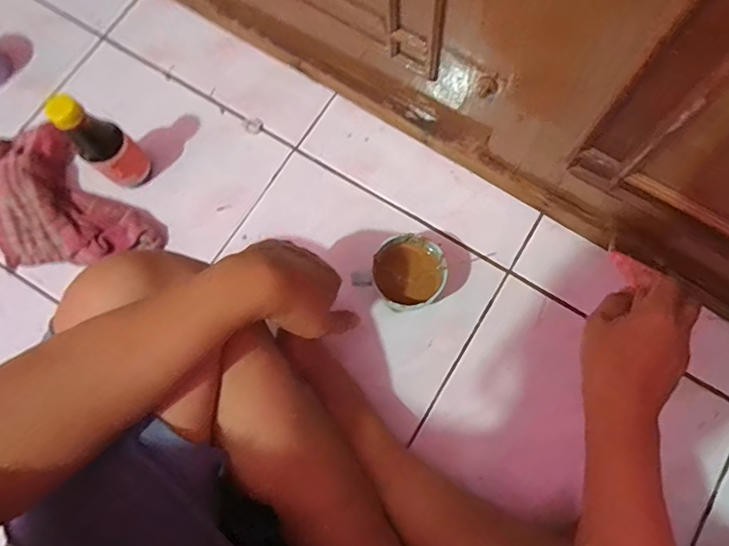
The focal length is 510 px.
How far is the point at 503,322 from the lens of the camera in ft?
1.90

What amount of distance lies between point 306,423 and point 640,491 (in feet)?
0.88

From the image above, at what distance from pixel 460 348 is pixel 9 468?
40.8 cm

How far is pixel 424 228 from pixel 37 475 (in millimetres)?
436

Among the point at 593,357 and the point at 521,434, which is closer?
the point at 593,357

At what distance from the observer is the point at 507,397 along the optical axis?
56.0 centimetres

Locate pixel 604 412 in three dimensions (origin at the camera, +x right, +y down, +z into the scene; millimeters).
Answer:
(181, 106, 375)

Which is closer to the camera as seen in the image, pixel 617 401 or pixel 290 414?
pixel 617 401

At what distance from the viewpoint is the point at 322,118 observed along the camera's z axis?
2.150 ft

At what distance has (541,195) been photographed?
57.8 cm

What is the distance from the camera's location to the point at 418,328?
1.904ft

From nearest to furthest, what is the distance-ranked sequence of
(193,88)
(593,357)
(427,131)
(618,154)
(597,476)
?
(597,476) < (593,357) < (618,154) < (427,131) < (193,88)

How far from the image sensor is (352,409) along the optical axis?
0.48 meters

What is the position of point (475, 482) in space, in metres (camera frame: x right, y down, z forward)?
(0.120, 0.227, 0.545)

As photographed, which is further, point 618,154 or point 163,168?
point 163,168

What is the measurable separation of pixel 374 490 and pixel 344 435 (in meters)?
0.06

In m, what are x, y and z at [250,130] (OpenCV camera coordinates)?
(-0.142, -0.178, 0.654)

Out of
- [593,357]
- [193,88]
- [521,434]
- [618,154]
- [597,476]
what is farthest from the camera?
[193,88]

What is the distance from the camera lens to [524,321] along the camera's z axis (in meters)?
0.58

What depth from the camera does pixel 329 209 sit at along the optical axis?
2.087 feet

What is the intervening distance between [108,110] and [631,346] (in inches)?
26.41

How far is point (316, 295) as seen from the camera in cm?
42.7

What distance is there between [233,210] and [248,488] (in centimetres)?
33.5
